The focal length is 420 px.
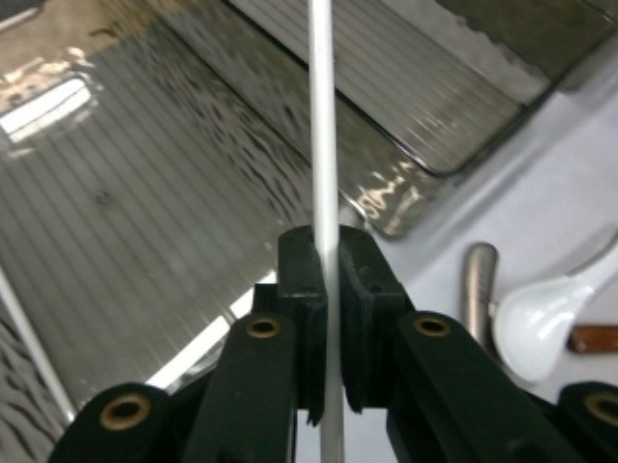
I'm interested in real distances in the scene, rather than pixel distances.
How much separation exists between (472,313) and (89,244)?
216 mm

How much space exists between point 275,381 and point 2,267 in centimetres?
22.9

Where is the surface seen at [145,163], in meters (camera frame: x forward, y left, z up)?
(0.255, 0.102, 0.043)

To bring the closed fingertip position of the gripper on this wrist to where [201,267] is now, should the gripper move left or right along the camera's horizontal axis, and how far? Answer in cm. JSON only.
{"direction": "left", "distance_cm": 6.4}

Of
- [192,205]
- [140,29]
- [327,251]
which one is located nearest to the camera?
[327,251]

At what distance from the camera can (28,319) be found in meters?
0.208

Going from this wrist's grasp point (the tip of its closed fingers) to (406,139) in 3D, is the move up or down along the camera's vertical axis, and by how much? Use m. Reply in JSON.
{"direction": "up", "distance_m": 0.067}

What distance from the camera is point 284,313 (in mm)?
79

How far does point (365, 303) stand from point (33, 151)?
26.0 cm

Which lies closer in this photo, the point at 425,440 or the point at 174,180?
the point at 425,440

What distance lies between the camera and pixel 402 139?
279mm

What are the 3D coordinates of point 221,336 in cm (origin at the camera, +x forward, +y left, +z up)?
(21.7, 4.6, -5.5)

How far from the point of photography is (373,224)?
248 mm

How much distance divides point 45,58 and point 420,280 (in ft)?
0.952

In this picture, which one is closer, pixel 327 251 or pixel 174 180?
pixel 327 251

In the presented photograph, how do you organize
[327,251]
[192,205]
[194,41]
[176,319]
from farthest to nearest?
[194,41]
[192,205]
[176,319]
[327,251]

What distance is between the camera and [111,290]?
220 mm

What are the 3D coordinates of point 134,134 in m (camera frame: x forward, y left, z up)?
(0.263, 0.113, 0.063)

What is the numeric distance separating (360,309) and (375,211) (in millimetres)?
160

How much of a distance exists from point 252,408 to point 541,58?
0.962 feet

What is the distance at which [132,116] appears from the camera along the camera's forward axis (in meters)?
0.269

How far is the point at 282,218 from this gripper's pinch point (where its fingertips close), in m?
0.137

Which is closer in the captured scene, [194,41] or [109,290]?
[109,290]

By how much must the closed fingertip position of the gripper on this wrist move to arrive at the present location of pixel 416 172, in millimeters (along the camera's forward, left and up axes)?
(74, -43, 32)

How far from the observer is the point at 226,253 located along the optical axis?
9.29 inches

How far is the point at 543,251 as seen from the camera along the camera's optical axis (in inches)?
10.12

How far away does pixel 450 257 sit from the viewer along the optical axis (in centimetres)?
25.0
